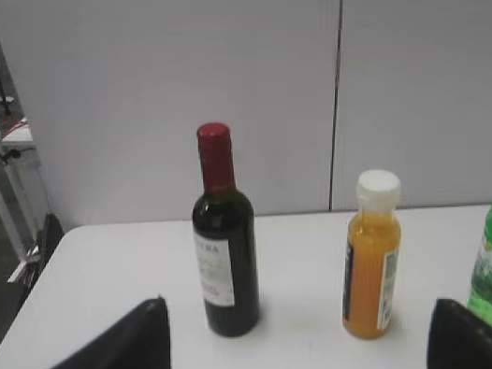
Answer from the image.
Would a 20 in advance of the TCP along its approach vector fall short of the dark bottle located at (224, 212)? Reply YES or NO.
NO.
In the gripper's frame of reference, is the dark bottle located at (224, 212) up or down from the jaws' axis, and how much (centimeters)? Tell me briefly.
You'd move 7.8 cm down.
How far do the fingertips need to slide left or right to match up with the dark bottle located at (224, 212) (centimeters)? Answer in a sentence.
To be in line with the dark bottle located at (224, 212), the fingertips should slide 6.6 cm left.
